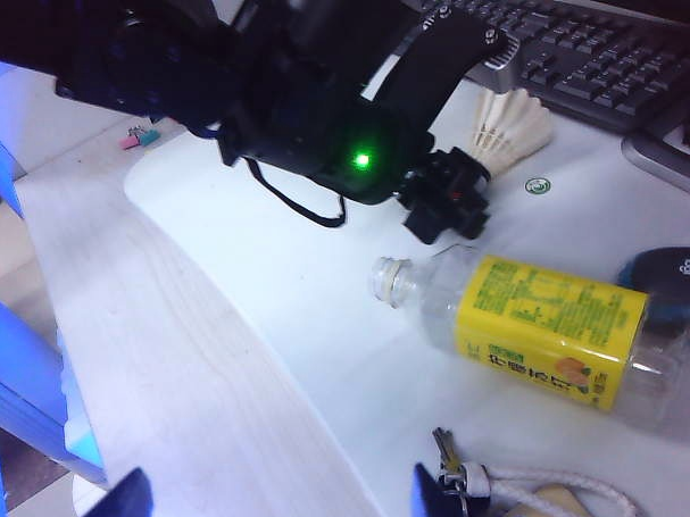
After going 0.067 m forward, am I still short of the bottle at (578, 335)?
yep
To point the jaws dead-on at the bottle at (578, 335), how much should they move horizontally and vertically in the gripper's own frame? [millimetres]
In gripper coordinates, pointing the fingers straight at the bottle at (578, 335) calls for a shift of 127 mm right and 79 mm down.
